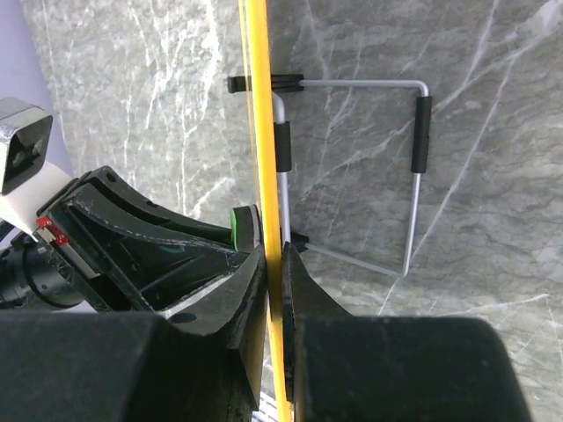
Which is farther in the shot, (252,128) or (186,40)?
(186,40)

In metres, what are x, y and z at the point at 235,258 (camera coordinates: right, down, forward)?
(-0.038, 0.035, 0.244)

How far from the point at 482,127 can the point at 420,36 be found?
0.233ft

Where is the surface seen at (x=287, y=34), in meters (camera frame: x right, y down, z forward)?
(-0.001, -0.142, 0.281)

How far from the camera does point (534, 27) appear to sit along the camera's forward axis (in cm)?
18.6

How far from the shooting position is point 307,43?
27.2cm

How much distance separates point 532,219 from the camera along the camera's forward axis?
216mm

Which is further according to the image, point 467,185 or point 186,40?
point 186,40

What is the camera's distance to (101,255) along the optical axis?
215 mm

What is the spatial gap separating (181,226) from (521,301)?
0.793ft

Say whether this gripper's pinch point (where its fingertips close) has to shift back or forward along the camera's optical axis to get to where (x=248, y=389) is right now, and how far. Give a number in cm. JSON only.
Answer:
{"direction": "back", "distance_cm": 7.4}

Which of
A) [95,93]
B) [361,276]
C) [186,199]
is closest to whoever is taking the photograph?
[361,276]

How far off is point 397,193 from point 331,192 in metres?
0.060

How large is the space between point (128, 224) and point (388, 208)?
0.625ft

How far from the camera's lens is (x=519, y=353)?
0.816ft

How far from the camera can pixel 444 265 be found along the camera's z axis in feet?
0.860

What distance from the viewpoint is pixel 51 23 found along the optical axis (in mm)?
527

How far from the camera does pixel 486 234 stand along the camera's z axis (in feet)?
0.773

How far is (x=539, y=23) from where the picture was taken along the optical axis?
7.24 inches

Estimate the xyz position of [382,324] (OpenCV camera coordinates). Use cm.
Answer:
(0.9, 1.1, 3.3)

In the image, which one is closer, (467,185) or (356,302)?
(467,185)

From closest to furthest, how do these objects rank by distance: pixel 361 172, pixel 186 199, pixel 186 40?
1. pixel 361 172
2. pixel 186 40
3. pixel 186 199

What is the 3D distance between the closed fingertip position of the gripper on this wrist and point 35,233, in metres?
0.145

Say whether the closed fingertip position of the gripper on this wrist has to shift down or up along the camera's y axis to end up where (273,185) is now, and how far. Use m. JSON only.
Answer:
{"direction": "up", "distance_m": 0.026}

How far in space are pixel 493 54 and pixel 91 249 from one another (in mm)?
267

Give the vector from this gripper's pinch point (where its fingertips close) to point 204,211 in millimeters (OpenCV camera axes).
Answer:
(-101, -16, 287)

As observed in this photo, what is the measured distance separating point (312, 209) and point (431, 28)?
0.172m
